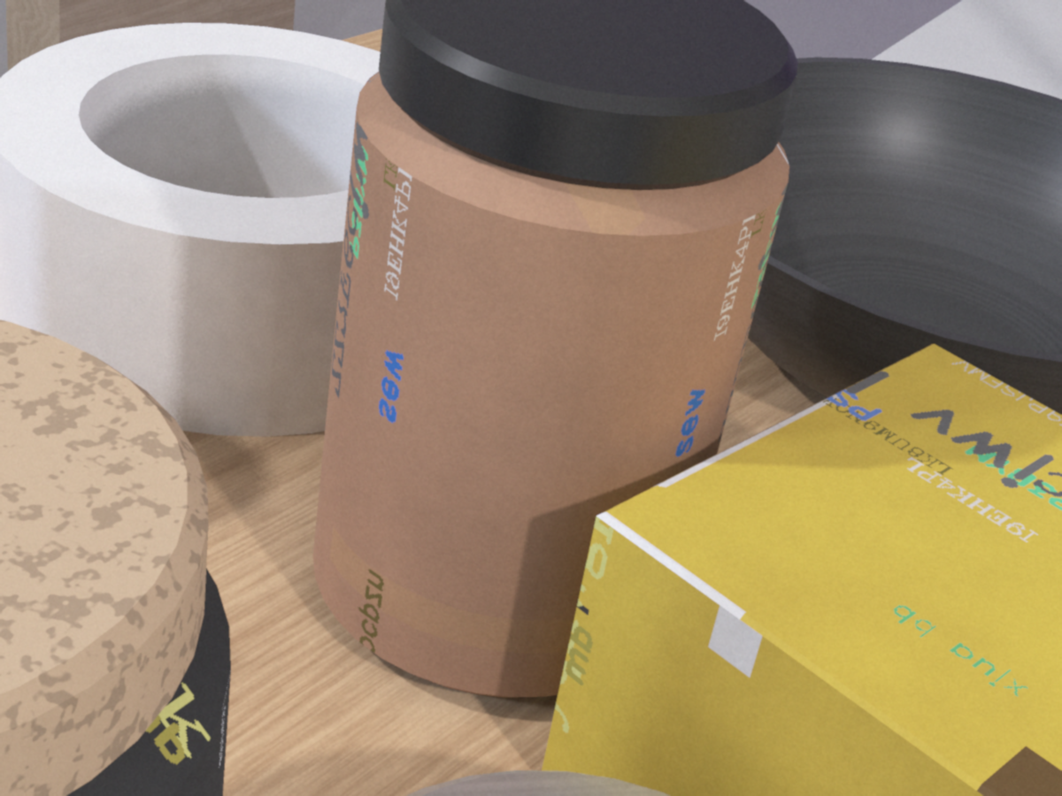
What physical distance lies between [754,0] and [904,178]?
2508 millimetres

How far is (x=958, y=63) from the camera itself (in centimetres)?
62.3

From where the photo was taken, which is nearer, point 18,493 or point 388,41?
point 18,493

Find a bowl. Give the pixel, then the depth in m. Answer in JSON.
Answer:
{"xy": [916, 227], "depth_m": 0.467}

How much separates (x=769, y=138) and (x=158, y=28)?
213 millimetres

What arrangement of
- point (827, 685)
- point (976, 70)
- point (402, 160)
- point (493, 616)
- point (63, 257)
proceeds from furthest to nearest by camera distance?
point (976, 70), point (63, 257), point (493, 616), point (402, 160), point (827, 685)

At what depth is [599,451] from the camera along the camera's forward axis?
26.6 centimetres

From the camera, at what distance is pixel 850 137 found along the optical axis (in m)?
0.467

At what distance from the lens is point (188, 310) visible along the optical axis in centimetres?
33.9

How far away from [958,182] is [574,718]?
25.4 centimetres

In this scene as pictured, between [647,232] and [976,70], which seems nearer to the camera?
[647,232]

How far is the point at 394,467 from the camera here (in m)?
0.276

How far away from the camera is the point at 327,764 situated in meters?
0.282

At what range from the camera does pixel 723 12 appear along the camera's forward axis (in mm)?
271

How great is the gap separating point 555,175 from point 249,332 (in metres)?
0.121

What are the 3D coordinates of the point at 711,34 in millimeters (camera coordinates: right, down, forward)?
(29, -58, 262)

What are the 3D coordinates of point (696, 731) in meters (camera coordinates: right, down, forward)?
(0.026, 0.051, 0.253)

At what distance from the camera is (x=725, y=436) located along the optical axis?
38.6 cm
